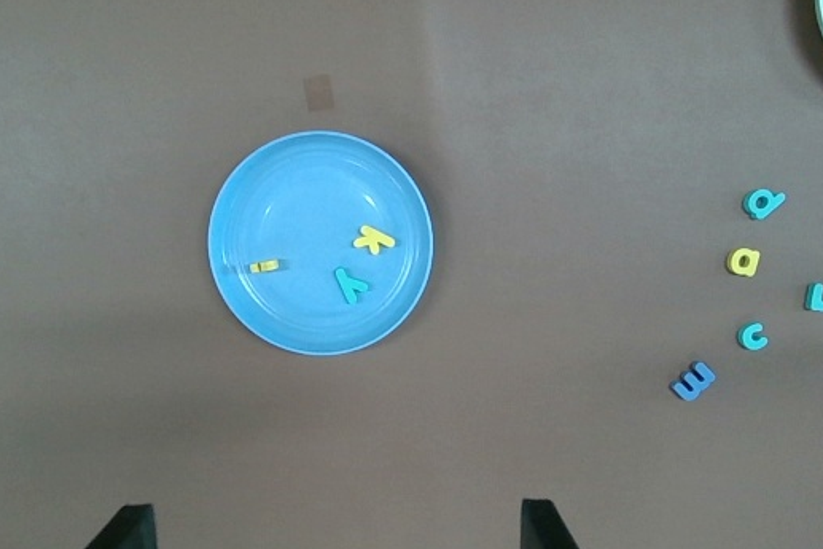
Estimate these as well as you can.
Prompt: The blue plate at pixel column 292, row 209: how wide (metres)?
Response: Around 0.197 metres across.

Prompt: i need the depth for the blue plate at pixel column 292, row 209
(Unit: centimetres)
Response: Depth: 55.4 centimetres.

